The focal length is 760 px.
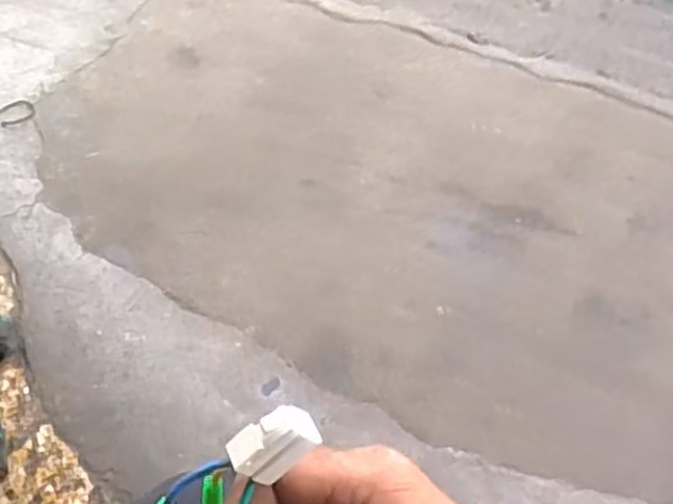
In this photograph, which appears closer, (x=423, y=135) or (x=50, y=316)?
(x=50, y=316)

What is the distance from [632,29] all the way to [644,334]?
1.935ft

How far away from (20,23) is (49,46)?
70 millimetres

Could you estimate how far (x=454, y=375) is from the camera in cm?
91.2

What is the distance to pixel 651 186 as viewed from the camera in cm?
116.2

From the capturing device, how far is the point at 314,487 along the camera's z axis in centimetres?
26.2

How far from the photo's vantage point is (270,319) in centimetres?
90.9

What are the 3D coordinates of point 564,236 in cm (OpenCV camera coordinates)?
(28.4, -1.6, 108.8)

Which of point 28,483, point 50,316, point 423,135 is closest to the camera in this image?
point 28,483

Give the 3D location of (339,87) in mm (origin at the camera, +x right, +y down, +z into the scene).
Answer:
(-6, -244, 1193)

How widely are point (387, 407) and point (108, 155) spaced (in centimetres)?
50.0

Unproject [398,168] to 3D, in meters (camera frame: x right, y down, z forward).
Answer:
(0.075, -0.111, 1.096)

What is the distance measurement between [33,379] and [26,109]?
42.2 cm

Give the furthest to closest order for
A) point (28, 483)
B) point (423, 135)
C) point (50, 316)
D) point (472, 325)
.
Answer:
point (423, 135)
point (472, 325)
point (50, 316)
point (28, 483)

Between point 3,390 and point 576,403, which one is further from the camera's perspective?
point 576,403

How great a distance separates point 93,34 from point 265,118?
1.056 feet

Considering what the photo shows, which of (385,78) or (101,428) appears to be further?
(385,78)

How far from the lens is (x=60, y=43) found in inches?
44.74

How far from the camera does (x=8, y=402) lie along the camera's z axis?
31.49 inches

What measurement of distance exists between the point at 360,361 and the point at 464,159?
365 millimetres

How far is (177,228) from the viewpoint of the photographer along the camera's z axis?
3.161ft

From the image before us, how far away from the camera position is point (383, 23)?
1310mm

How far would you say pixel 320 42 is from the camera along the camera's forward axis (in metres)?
1.250
